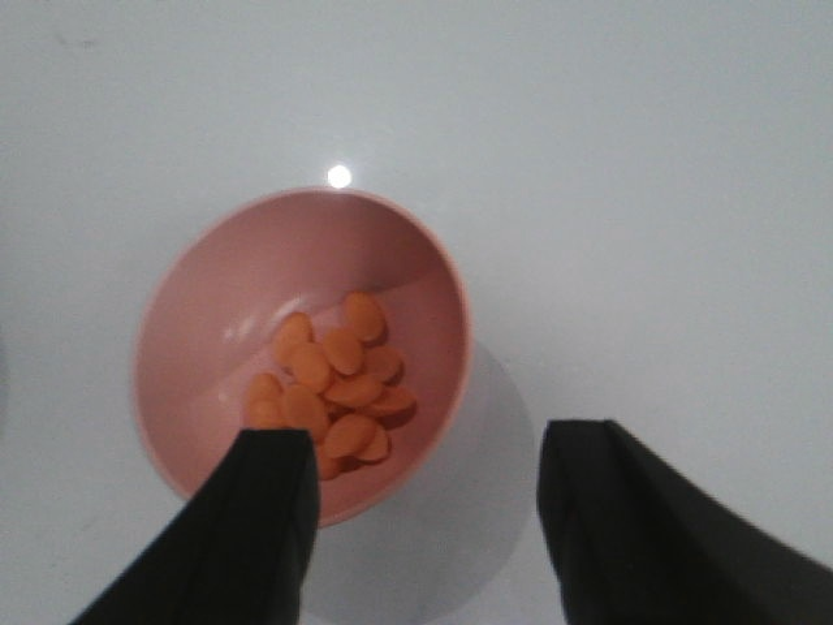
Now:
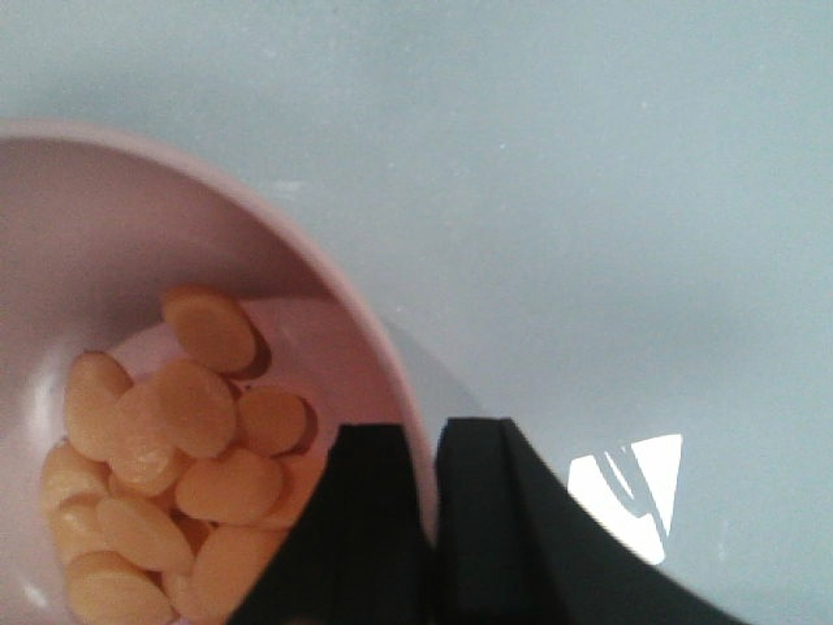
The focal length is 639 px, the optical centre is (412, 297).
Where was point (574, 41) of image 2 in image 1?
[530, 182]
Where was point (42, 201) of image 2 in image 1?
[296, 234]
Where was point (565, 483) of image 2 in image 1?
[547, 396]
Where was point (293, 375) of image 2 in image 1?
[394, 342]
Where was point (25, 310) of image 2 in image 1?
[264, 303]
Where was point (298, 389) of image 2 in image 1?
[397, 349]
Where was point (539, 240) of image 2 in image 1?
[521, 269]
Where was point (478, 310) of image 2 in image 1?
[492, 305]
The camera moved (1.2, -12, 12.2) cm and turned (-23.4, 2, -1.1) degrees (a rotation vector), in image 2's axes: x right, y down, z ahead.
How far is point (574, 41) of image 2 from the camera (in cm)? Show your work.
Match in image 1: (530, 182)
Lens distortion: small
Without the rotation = (530, 182) rotated by (23.4, -2, 1.1) degrees = (531, -123)
Disparity in y = -123 - 41 = -164 px
Pixels from centre = -123 - 297 = -420 px
Depth = (focal length × move down - pixels from centre × move ahead) / disparity = (639 × (-12) - (-420) × 12.2) / (-164) = (-7668 - (-5124)) / (-164) = -2544 / (-164) = 15.5 cm
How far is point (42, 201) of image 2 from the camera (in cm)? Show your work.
Match in image 1: (296, 234)
Lens distortion: small
Without the rotation = (296, 234) rotated by (23.4, -2, 1.1) degrees = (259, -62)
Disparity in y = -62 - 201 = -263 px
Pixels from centre = -62 - 297 = -359 px
Depth = (focal length × move down - pixels from centre × move ahead) / disparity = (639 × (-12) - (-359) × 12.2) / (-263) = (-7668 - (-4379.8)) / (-263) = -3288.2 / (-263) = 12.5 cm
